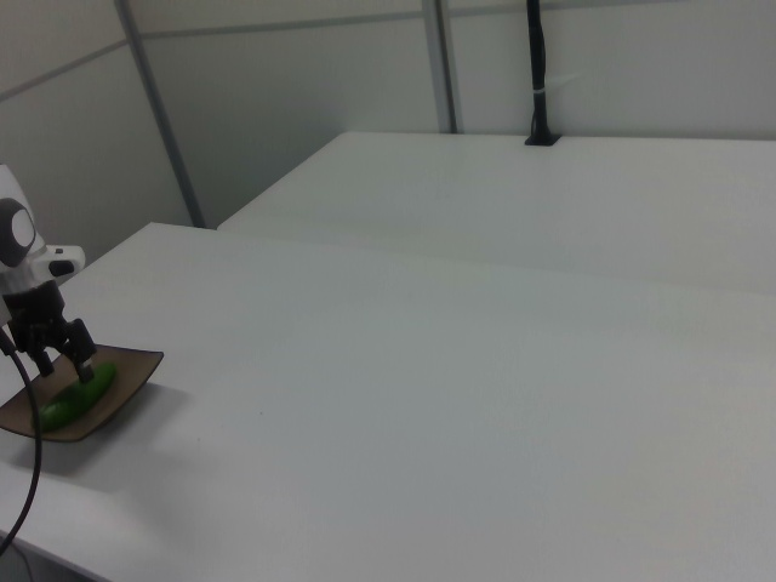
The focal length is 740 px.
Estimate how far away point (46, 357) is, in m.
1.18
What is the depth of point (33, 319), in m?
1.07
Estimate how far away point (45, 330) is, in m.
1.11
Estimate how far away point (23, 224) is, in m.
0.98
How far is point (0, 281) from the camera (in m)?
1.04
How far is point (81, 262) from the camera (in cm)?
108.3
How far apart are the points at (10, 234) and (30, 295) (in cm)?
14.7
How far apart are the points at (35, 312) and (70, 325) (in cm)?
5.2
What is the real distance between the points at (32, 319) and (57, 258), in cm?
9.9
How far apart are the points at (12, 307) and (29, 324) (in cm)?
3.3
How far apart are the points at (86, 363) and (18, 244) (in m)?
0.24
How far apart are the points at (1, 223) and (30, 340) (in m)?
0.25
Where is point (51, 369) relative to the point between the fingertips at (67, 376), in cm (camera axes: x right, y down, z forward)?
-3.6, -0.9, 2.3
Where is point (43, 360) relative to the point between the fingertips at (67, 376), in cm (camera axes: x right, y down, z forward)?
-4.2, -2.4, 0.9
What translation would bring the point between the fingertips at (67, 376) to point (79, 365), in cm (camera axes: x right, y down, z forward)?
3.7, -2.2, -4.2
